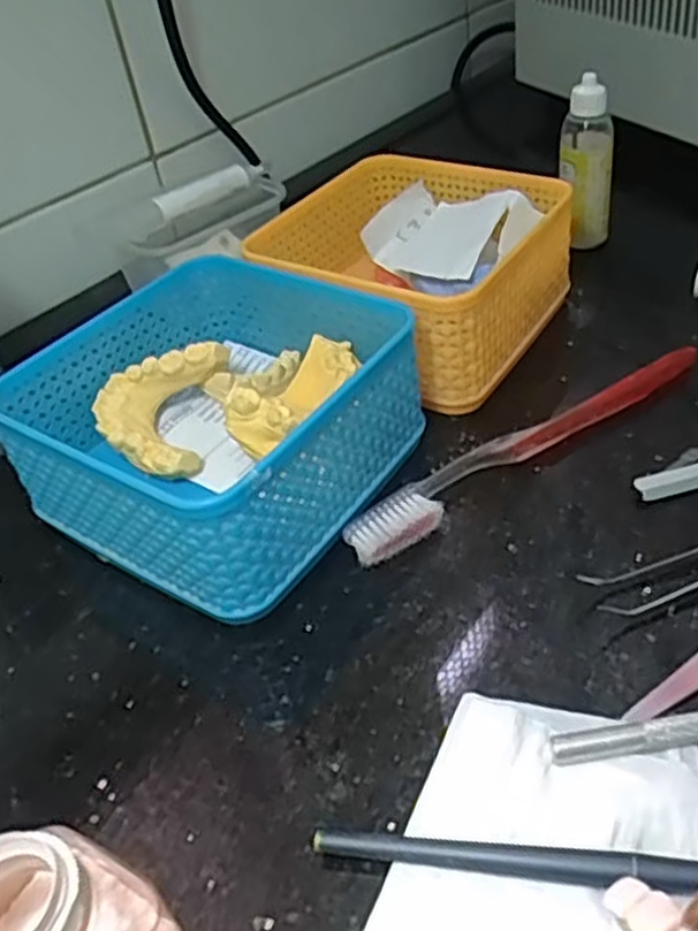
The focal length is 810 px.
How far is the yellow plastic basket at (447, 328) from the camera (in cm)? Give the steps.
Edges: (293, 203), (505, 378)
Actual size ≈ 14.4 cm
Size in pixels = √((505 − 293)² + (378 − 203)²) = 275 px
Depth = focal length × actual size ÷ size in pixels = 810 × 14.4 ÷ 275 = 42.4 cm
